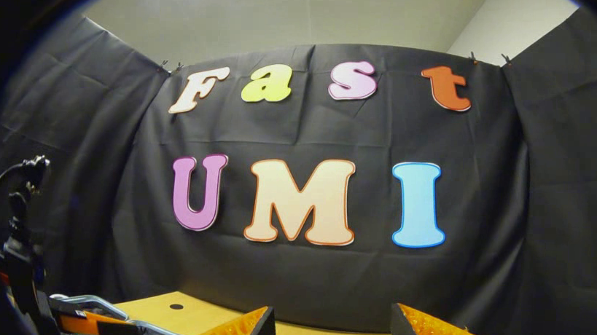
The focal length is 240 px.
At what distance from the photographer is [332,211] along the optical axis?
0.715m

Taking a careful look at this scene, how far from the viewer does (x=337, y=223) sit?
695mm

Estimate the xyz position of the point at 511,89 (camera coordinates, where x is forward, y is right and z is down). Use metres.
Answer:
(0.722, 0.978, -0.506)

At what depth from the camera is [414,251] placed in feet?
1.989

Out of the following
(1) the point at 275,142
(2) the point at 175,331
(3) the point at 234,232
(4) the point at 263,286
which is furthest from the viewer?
(1) the point at 275,142

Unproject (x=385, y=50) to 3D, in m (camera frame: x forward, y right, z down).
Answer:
(0.947, 0.378, -0.660)

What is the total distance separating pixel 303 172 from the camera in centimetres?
78.6

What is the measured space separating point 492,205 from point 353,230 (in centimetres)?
51.3

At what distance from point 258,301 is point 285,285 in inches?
5.03

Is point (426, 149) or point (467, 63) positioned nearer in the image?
point (426, 149)

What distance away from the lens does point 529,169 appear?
59.2 cm

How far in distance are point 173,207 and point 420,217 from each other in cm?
91.6

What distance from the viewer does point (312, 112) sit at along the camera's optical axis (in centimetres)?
87.9

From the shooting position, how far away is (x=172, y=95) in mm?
1159

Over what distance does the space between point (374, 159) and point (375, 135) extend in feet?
0.358

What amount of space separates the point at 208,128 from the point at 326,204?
63.3cm

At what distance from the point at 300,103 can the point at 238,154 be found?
329 millimetres

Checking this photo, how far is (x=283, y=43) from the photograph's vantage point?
2.420 meters

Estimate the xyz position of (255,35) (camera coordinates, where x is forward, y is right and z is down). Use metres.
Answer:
(2.280, -0.557, -1.751)

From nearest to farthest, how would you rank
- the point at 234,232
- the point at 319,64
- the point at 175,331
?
the point at 175,331 → the point at 234,232 → the point at 319,64

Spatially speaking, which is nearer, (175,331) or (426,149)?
(175,331)

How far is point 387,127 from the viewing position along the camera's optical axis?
791 mm

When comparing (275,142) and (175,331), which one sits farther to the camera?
(275,142)
